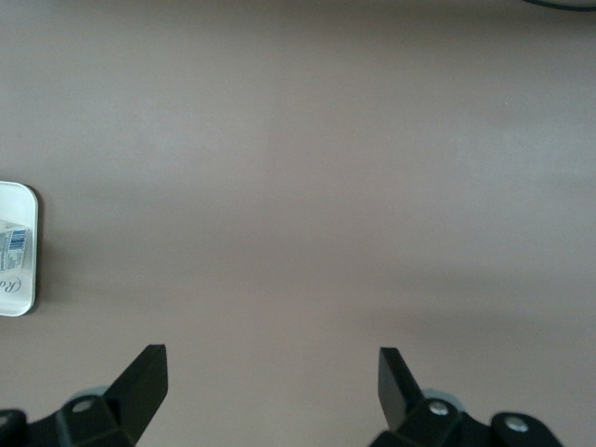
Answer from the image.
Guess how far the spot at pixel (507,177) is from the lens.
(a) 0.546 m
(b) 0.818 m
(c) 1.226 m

a

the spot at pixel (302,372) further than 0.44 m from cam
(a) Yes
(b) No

a

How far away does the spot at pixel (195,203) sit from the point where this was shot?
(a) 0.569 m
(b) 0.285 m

a

